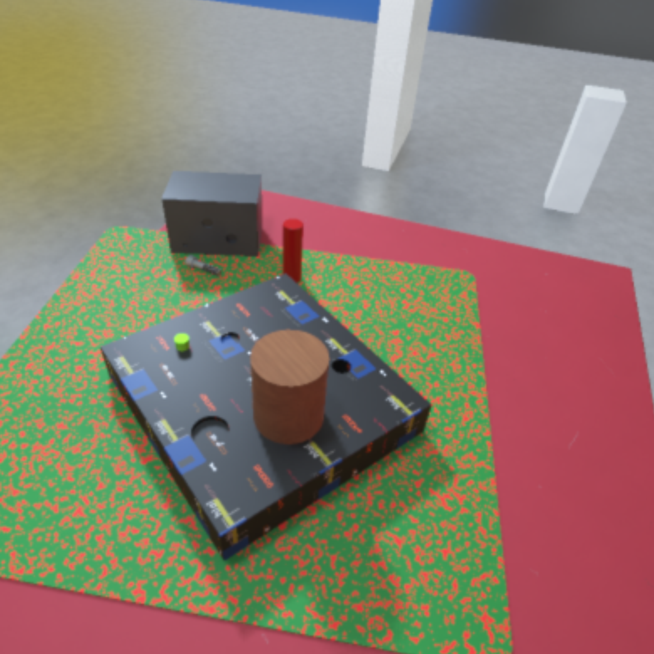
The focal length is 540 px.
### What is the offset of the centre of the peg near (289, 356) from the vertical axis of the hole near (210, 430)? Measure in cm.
approximately 6 centimetres

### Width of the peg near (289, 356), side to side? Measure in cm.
approximately 5 centimetres

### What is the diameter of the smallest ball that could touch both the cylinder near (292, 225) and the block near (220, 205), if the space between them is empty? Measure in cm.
approximately 4 centimetres

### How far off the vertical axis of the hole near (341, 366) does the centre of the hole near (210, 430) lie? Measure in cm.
approximately 12 centimetres

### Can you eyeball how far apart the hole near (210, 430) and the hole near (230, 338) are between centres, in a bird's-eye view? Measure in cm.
approximately 9 centimetres

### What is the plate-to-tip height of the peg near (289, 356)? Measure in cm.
approximately 6 centimetres

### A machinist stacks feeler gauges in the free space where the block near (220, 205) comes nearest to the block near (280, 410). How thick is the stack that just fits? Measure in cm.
approximately 8 centimetres

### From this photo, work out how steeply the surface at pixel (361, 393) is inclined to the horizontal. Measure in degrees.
approximately 0°

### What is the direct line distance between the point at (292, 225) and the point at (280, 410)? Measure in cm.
approximately 23 centimetres

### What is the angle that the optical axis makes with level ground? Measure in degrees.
approximately 42°

